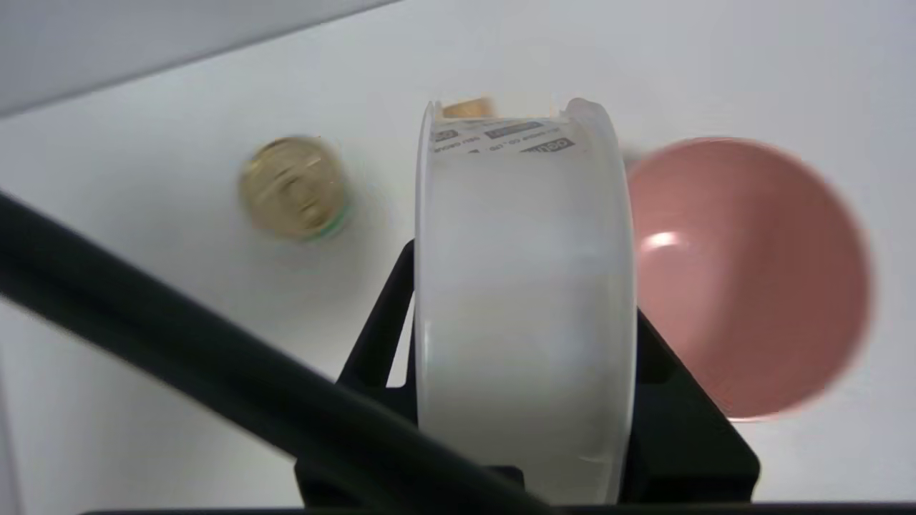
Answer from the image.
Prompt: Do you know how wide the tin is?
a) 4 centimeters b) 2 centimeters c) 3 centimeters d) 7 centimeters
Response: d

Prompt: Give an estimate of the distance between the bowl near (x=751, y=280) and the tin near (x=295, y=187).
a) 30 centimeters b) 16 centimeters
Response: a

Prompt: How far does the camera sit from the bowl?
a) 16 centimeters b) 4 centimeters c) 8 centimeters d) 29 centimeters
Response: d

